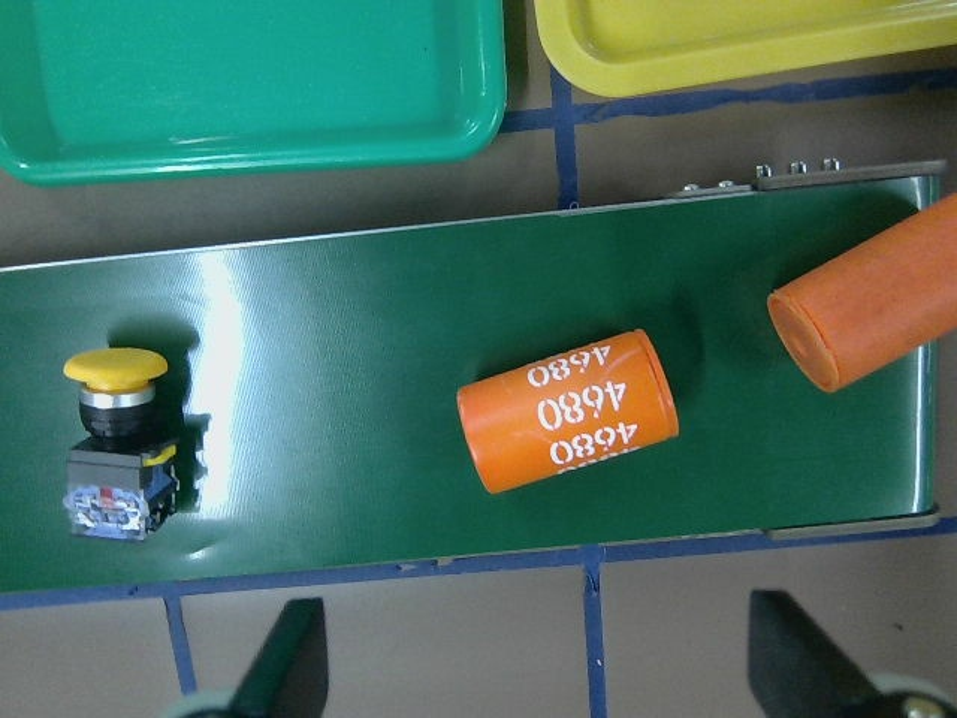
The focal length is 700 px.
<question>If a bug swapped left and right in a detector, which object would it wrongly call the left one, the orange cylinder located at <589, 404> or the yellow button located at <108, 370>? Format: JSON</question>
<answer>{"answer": "the orange cylinder"}</answer>
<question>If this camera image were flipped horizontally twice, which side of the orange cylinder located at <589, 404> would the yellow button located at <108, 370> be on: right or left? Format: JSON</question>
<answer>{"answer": "left"}</answer>
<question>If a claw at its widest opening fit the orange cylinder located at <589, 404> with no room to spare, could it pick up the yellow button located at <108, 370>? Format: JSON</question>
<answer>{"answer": "yes"}</answer>
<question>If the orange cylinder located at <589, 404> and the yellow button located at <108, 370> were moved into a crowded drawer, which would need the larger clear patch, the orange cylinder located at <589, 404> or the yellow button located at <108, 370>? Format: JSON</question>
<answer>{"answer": "the orange cylinder"}</answer>
